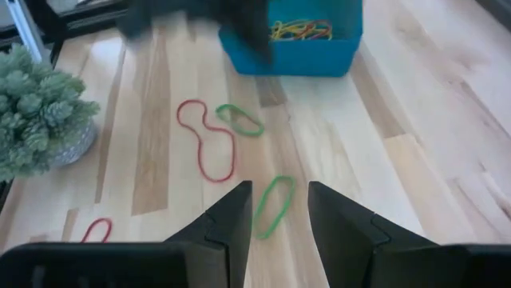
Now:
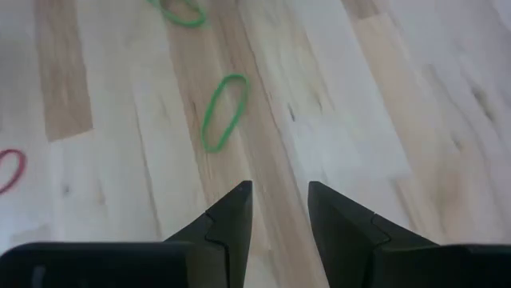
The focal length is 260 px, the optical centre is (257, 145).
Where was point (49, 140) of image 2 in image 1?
[132, 214]
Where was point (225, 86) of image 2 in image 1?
[276, 184]
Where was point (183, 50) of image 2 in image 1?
[244, 152]
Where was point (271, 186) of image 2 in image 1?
[311, 277]
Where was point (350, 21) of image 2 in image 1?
[380, 138]
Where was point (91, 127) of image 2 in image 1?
[166, 207]
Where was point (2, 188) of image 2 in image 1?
hidden
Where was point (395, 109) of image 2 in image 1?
[424, 216]
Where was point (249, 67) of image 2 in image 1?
[296, 170]
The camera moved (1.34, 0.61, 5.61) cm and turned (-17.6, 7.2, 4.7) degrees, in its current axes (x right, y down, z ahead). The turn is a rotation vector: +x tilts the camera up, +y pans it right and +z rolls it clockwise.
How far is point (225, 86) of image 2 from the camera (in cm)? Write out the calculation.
Match in image 1: (276, 184)
Lens distortion: small
Without the rotation = (276, 184) rotated by (17.6, -7.2, -4.7) degrees = (243, 103)
Shift in x = 243 - 225 = 18 px
Pixels from centre = 243 - 257 = -14 px
Depth = (focal length * move right - pixels from centre * move ahead) / shift = (260 * 1.34 - (-14) * 5.61) / 18 = (348.4 - (-78.54)) / 18 = 426.94 / 18 = 23.7 cm
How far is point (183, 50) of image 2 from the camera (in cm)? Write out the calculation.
Match in image 1: (244, 152)
Lens distortion: small
Without the rotation = (244, 152) rotated by (17.6, -7.2, -4.7) degrees = (207, 72)
Shift in x = 207 - 183 = 24 px
Pixels from centre = 207 - 257 = -50 px
Depth = (focal length * move right - pixels from centre * move ahead) / shift = (260 * 1.34 - (-50) * 5.61) / 24 = (348.4 - (-280.5)) / 24 = 628.9 / 24 = 26.2 cm
